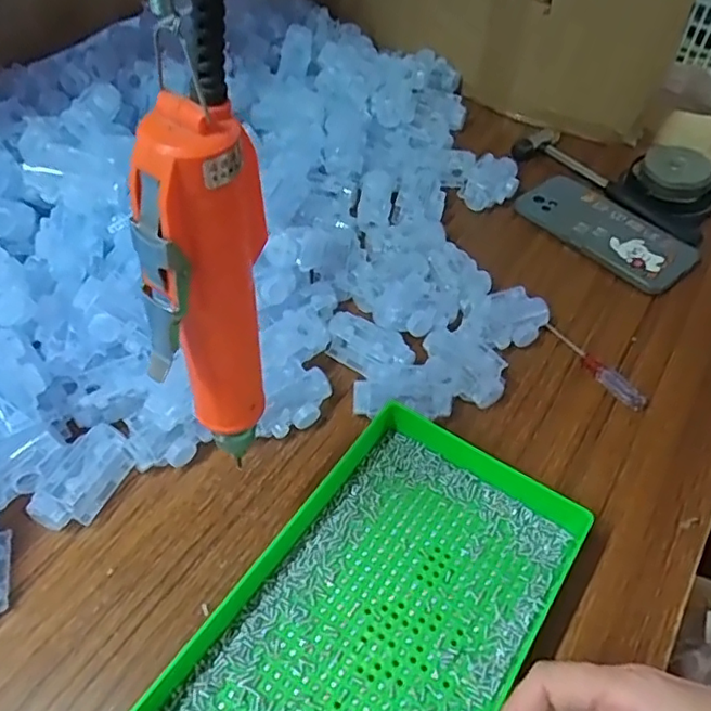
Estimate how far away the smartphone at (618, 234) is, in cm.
60.0
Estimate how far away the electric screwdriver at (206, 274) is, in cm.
25.9
